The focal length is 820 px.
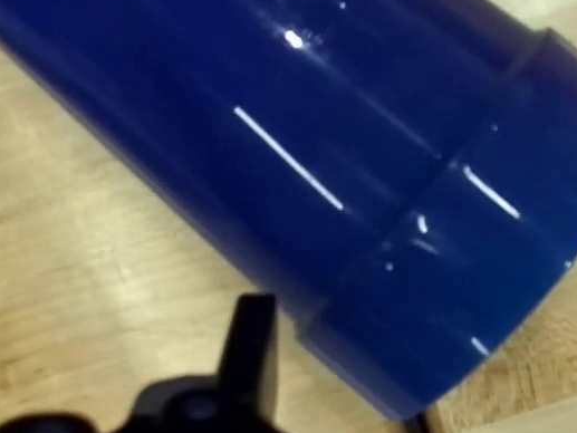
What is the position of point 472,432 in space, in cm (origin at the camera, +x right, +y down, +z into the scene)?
(5.4, 6.3, 23.2)

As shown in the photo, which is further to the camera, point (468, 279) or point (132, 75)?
point (132, 75)

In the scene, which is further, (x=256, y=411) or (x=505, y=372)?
(x=505, y=372)

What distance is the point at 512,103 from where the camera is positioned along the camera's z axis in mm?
145

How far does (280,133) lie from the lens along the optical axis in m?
0.153

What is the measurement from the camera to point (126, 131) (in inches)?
6.78

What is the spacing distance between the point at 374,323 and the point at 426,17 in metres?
0.058

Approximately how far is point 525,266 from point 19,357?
153 millimetres

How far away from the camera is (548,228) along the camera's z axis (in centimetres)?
14.0

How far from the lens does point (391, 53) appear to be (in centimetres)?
14.9

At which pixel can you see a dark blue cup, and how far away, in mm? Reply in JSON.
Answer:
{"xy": [243, 85], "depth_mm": 154}

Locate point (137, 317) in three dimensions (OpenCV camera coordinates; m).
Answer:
(-0.042, 0.028, 0.232)

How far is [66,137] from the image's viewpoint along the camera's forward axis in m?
0.230

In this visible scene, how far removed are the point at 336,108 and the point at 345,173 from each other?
0.039 feet

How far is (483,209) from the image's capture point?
0.142 meters

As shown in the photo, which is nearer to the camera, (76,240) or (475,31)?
(475,31)

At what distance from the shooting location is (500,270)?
0.142 m

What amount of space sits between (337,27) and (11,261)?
5.01 inches
